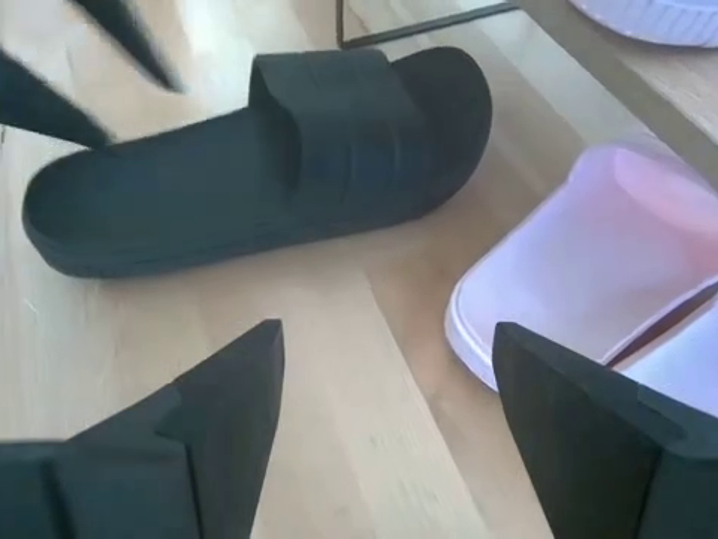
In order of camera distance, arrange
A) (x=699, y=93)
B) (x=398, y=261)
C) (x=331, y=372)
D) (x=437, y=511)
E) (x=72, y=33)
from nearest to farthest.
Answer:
(x=699, y=93), (x=437, y=511), (x=331, y=372), (x=398, y=261), (x=72, y=33)

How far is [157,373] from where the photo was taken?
0.26m

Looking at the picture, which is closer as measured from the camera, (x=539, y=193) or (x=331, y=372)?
(x=331, y=372)

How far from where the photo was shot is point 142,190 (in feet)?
0.91

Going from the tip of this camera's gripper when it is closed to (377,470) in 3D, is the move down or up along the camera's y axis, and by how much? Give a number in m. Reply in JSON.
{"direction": "down", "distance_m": 0.079}

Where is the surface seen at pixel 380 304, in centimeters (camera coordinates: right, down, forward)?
(1.2, 2.0, 27.9)

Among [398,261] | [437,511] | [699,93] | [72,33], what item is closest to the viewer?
[699,93]

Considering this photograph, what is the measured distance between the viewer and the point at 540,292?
10.17 inches

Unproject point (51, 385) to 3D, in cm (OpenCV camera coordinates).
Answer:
(-16.5, 6.2, 25.2)

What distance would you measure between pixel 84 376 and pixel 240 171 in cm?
14.3

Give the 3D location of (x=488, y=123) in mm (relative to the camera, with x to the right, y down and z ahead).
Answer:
(80, -91, 300)

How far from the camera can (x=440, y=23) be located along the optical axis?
0.42 m

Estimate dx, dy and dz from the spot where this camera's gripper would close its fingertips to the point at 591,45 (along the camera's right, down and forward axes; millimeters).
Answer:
(67, -90, 46)

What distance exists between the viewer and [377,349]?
26.5 cm

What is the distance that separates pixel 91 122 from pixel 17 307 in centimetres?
13.0

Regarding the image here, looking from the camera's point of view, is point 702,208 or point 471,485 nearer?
point 471,485

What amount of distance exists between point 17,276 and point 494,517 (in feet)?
0.99

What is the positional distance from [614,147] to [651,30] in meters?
0.16

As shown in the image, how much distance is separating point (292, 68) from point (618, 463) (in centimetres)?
28.0

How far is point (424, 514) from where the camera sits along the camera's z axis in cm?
22.2

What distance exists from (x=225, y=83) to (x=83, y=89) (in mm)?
115

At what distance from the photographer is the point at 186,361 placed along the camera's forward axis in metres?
0.26

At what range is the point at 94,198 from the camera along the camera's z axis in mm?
268

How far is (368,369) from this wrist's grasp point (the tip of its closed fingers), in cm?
15.4

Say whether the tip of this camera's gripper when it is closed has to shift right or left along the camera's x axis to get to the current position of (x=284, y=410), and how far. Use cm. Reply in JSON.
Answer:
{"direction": "left", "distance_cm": 4.6}

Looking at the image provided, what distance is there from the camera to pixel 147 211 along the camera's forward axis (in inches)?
10.61

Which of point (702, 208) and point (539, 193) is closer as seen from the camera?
point (702, 208)
